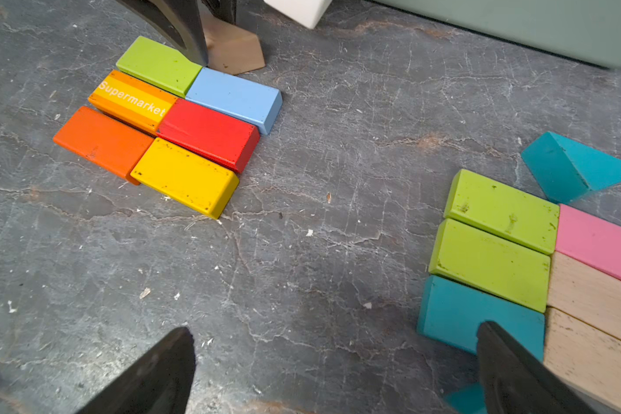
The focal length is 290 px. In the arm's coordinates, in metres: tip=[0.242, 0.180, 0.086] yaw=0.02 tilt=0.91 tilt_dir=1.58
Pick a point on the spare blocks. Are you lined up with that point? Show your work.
Spare blocks: pixel (555, 275)
Spot straight below the gripper: (333, 345)
Offset right in the picture ≈ 0.123 m
Offset up in the picture ≈ 0.033 m
Picture right, in the arm's axes = (cos(yaw), sin(yaw)) = (cos(0.02), sin(0.02)) = (1.000, 0.020)
Picture up, in the arm's axes = (-sin(yaw), cos(yaw)) = (-0.020, 1.000)
Move = offset right × picture right + offset up × picture up = 0.123 × (1.000, 0.020) + 0.033 × (-0.020, 1.000) = (0.122, 0.035) m
New position = tip + move = (0.242, 0.180) + (0.122, 0.035) = (0.364, 0.215) m
Distance to move = √(0.122² + 0.035²) = 0.127 m
Lined up (within 0.02 m)? 0.127 ≥ 0.02, so no
